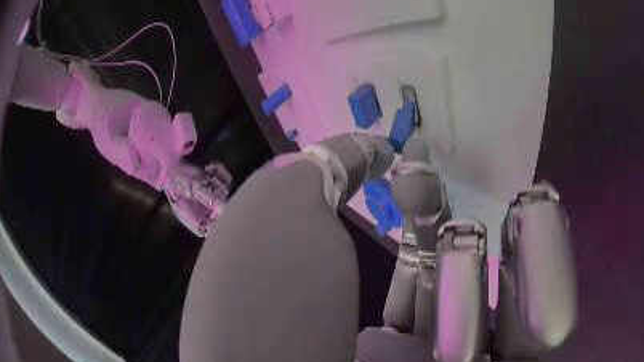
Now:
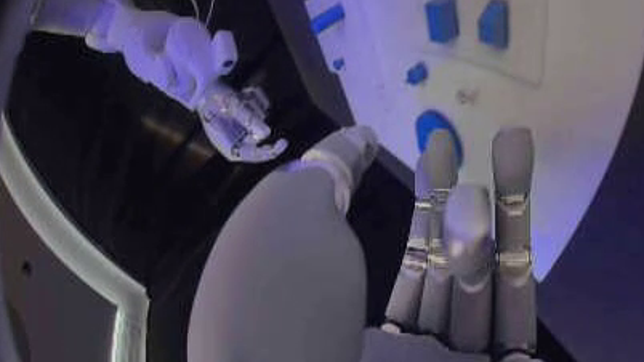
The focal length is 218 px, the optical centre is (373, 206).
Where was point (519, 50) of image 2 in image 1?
[431, 127]
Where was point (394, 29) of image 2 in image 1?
[333, 110]
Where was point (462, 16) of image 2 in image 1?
[381, 101]
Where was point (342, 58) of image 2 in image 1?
[295, 129]
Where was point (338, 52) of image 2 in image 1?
[292, 124]
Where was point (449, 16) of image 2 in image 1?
[371, 102]
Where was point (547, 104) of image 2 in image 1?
[464, 167]
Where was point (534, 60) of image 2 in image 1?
[444, 133]
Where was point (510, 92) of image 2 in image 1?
[432, 159]
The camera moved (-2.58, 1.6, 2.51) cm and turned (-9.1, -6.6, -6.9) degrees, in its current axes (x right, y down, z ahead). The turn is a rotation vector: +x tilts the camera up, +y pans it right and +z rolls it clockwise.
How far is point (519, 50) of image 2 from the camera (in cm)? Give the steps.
Match in image 1: (431, 127)
Lens distortion: too large to triangulate
Estimated depth: about 9.4 cm
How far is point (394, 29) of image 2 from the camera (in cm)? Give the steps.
Match in image 1: (333, 110)
Lens distortion: too large to triangulate
Estimated depth: about 17.6 cm
